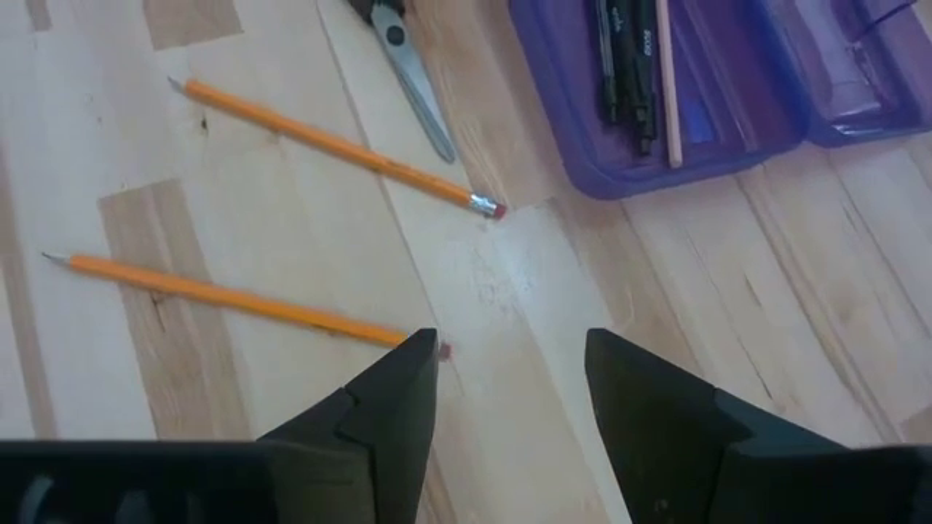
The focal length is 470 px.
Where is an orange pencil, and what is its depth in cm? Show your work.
Location: (251, 111)
Edge pixels: (169, 79), (504, 213)
Size in the image = √((504 − 169)² + (213 − 79)²) = 361 px
Real size ≈ 19.1 cm
Distance = focal length × real size ÷ size in the image = 470 × 19.1 ÷ 361 = 24.9 cm
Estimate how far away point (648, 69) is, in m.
0.28
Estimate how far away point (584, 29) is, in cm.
29.3
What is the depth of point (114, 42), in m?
0.25
